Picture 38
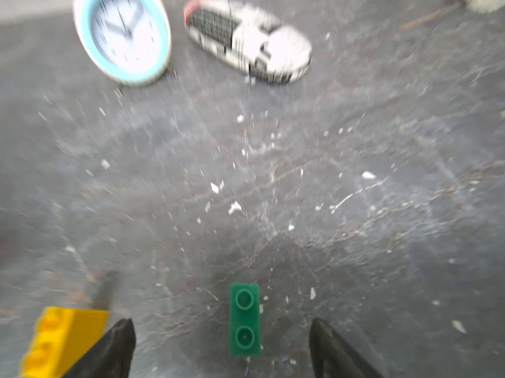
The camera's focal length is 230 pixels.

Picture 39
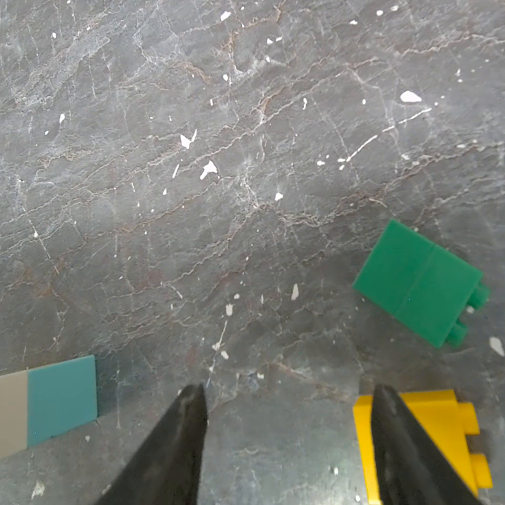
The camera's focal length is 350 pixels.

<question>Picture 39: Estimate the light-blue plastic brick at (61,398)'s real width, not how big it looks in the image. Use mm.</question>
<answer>approximately 35 mm</answer>
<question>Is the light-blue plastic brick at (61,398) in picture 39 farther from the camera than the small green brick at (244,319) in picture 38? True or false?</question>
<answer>true</answer>
